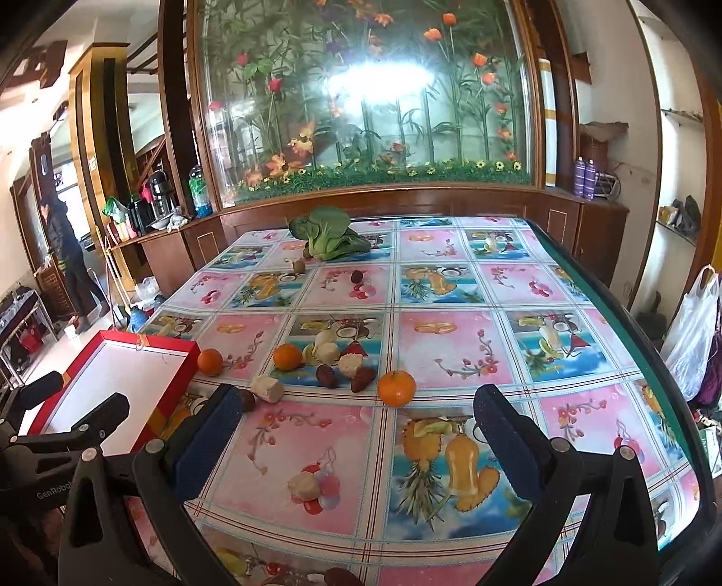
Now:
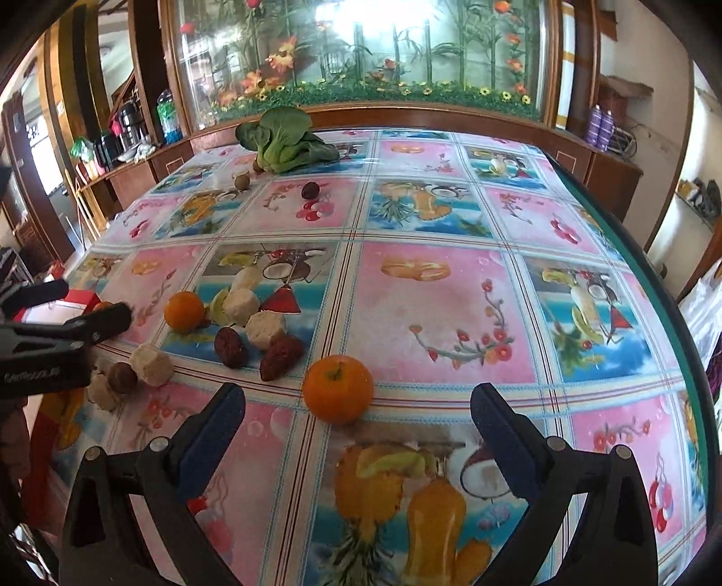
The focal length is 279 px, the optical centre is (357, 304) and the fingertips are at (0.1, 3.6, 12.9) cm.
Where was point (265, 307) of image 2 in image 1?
[344, 354]
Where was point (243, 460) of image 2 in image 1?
[344, 437]
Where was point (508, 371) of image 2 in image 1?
[495, 378]
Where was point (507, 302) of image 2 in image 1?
[494, 341]
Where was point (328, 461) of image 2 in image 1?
[397, 430]
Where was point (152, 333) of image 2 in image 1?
[257, 372]
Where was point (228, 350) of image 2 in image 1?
[327, 377]
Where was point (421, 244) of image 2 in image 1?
[437, 311]
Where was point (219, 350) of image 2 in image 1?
[321, 378]
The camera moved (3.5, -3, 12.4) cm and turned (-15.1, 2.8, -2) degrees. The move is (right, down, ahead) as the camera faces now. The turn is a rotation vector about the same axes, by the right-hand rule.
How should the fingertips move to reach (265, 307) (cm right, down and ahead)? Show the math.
Same point in image 1: (344, 354)
Lens distortion: small
Corrected for the turn = (344, 354) rotated by (15.1, -2.8, 2) degrees = (330, 279)
Disparity in x = 330 - 265 = 65 px
Pixels from centre = 330 - 357 = -27 px
Depth = (focal length × move right - pixels from centre × move ahead) / disparity = (279 × 3.5 - (-27) × 12.4) / 65 = (976.5 - (-334.8)) / 65 = 1311.3 / 65 = 20.2 cm
Right of the camera ≈ -6.9 cm
Down from the camera ≈ 0.2 cm
From the fingertips = (right, down, depth) - fingertips = (-6.9, 0.2, 20.2) - (0.1, 3.6, 12.9) = (-7.0, -3.4, 7.3) cm
If I closed now, would that point be between the fingertips? no
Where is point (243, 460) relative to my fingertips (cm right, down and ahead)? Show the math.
Same point in image 1: (344, 437)
Lens distortion: too large to triangulate
Depth by eye ≈ 12.3 cm
Right of the camera ≈ -6.1 cm
Down from the camera ≈ 8.3 cm
From the fingertips = (right, down, depth) - fingertips = (-6.1, 8.3, 12.3) - (0.1, 3.6, 12.9) = (-6.2, 4.7, -0.6) cm
If I closed now, would that point be between the fingertips? no
